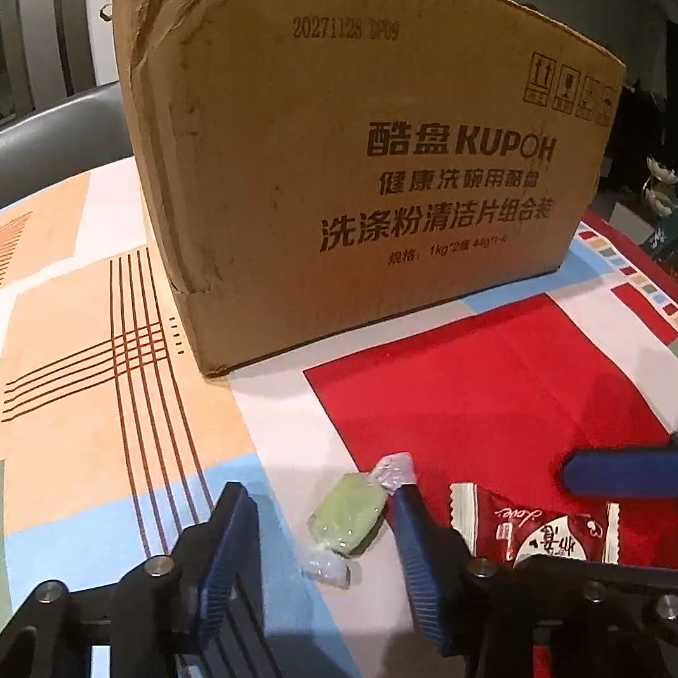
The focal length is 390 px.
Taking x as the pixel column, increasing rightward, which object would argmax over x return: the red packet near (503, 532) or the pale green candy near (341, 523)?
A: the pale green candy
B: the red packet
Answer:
B
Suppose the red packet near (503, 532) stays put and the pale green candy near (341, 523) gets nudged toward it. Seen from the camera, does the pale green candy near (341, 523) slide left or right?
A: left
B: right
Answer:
B
